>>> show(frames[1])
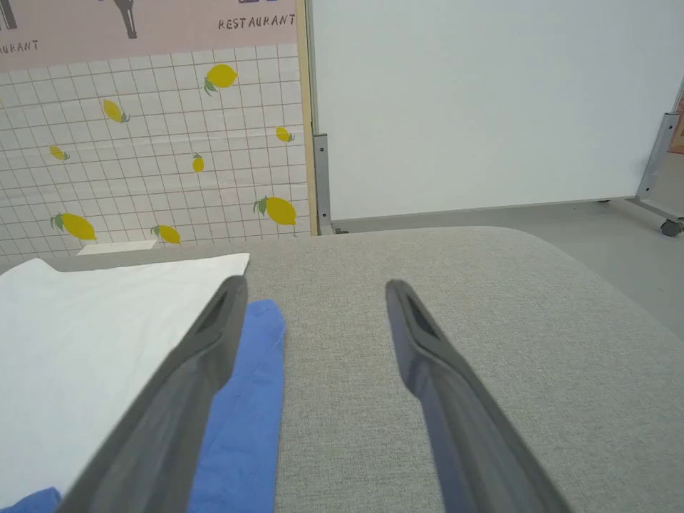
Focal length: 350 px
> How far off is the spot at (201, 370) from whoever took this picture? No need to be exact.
Maybe 7 centimetres.
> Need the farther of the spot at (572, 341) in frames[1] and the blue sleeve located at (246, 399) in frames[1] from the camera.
The spot at (572, 341) in frames[1], it's more distant.
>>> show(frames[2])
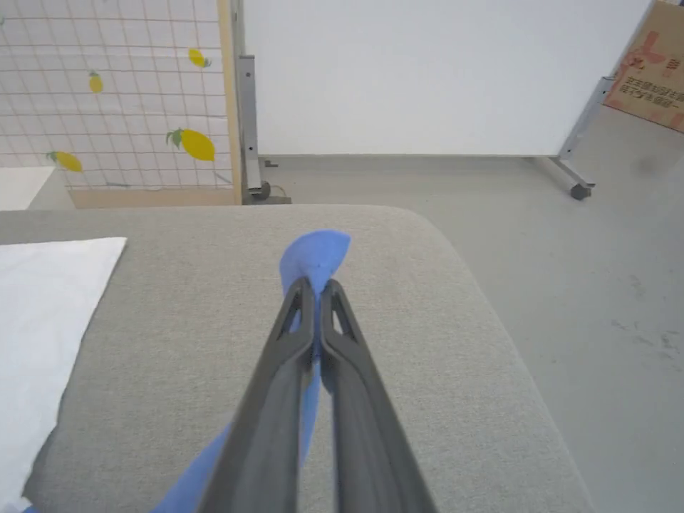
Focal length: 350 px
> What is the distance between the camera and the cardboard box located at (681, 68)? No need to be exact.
Depth: 182 centimetres.
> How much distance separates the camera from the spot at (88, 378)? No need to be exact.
Around 27 centimetres.
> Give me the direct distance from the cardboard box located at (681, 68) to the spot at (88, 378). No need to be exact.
Around 267 centimetres, point to point.
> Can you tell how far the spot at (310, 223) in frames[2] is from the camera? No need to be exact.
Depth: 47 centimetres.
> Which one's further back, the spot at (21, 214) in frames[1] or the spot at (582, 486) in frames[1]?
The spot at (21, 214) in frames[1] is farther.
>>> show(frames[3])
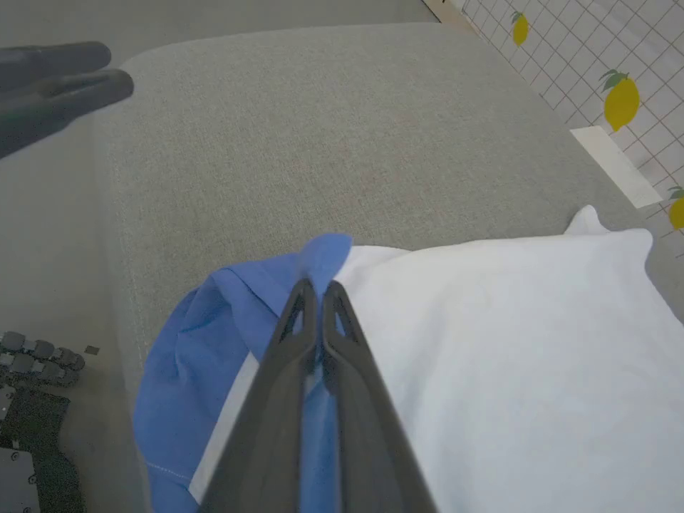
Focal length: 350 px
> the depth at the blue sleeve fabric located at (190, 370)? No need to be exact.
Estimated at 19 centimetres.
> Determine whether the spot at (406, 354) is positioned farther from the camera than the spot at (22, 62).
Yes
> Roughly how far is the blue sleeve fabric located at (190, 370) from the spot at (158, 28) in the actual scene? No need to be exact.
Somewhere around 113 centimetres.
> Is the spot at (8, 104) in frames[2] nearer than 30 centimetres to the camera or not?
No
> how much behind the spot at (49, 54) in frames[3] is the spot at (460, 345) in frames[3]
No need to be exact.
Roughly 10 centimetres.
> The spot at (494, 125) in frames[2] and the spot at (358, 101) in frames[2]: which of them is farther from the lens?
That's the spot at (494, 125) in frames[2].
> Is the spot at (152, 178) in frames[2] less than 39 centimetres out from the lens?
No
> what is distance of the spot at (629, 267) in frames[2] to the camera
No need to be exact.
That's 108 centimetres.
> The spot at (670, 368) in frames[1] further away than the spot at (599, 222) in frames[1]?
No
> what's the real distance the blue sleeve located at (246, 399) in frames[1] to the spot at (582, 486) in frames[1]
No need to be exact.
21 centimetres
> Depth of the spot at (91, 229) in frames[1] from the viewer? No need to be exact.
It's roughly 94 centimetres from the lens.
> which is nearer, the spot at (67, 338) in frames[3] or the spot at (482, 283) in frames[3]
Should be the spot at (482, 283) in frames[3].
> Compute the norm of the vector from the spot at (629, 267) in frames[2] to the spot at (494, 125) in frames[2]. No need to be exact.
approx 58 centimetres
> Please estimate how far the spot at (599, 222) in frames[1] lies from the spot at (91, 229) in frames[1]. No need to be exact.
About 168 centimetres apart.
